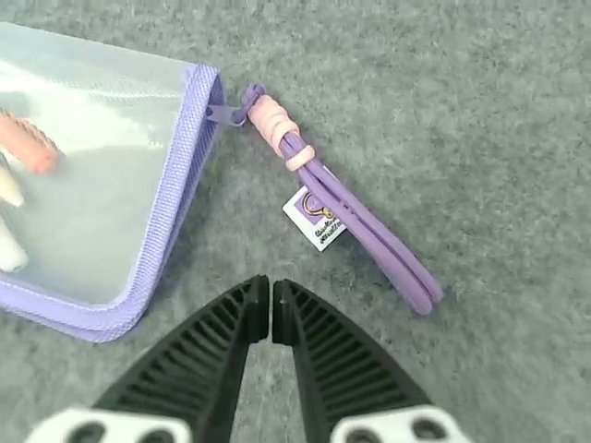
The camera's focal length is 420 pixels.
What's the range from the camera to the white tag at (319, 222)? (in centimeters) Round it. 20 cm
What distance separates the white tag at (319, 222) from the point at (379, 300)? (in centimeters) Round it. 5 cm
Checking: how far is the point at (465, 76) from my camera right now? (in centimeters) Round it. 22 cm
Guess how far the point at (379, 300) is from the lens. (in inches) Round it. 7 in
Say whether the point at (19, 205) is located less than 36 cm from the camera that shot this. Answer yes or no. Yes
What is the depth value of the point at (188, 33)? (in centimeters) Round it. 22 cm
